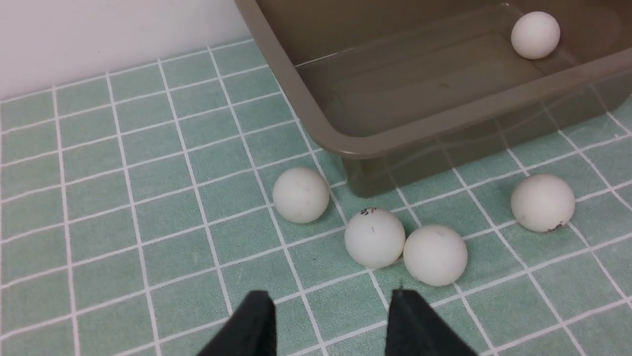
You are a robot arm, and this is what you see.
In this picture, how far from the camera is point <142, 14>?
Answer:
roughly 506mm
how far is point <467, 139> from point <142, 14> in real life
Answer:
roughly 308mm
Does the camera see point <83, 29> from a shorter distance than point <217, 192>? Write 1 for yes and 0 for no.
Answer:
0
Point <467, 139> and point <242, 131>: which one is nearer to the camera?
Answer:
point <467, 139>
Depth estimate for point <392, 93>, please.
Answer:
roughly 488mm
